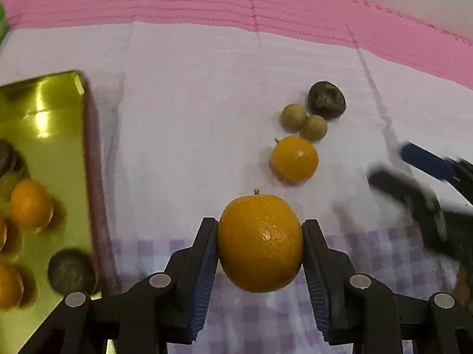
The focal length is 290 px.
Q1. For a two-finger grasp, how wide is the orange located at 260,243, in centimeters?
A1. Around 3.2 cm, I'd say.

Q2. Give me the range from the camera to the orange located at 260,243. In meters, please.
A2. Roughly 0.099 m from the viewpoint.

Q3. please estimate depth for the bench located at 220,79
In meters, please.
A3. About 0.289 m.

